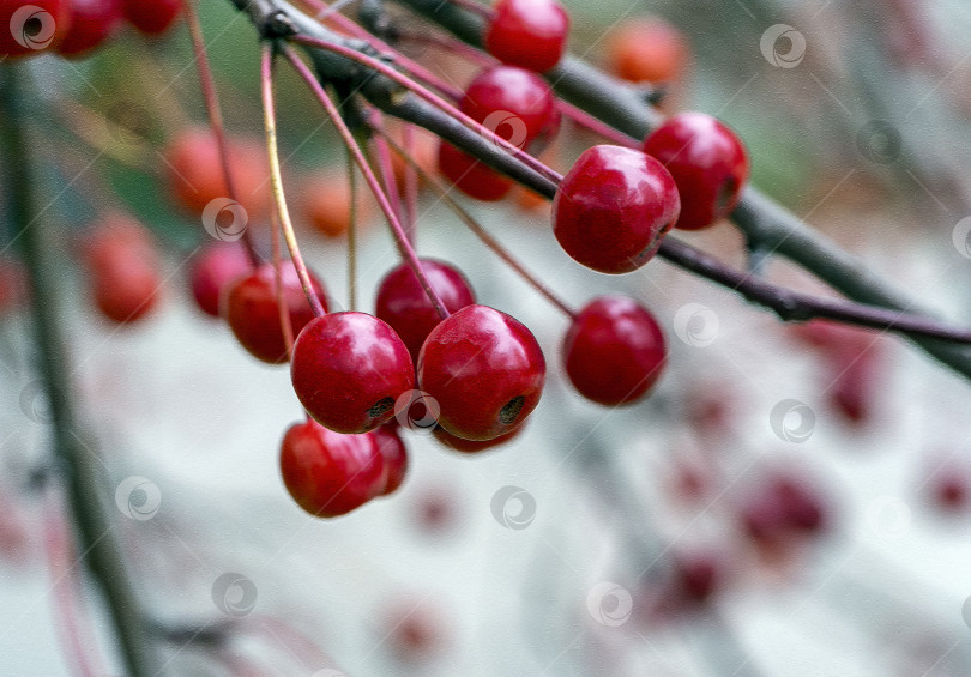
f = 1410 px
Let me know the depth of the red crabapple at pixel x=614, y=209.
~5.1 in

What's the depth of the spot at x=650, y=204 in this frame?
~5.2 in

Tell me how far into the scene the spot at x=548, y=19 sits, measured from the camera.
~6.5 in

